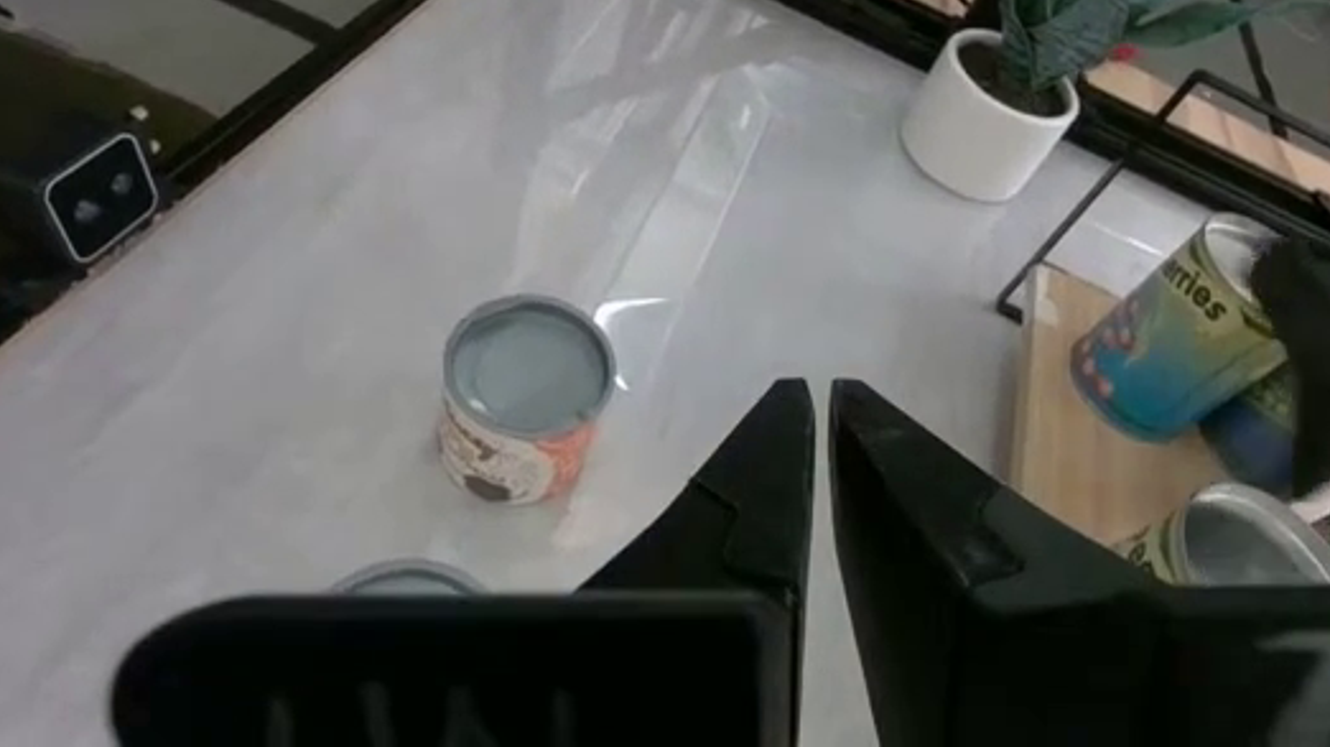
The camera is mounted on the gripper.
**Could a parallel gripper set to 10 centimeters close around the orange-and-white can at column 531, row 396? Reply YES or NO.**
YES

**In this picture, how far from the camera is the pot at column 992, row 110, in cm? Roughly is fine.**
52 centimeters

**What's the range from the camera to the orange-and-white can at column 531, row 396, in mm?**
310 millimeters

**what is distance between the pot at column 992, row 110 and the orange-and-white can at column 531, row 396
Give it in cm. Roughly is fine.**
35 centimeters

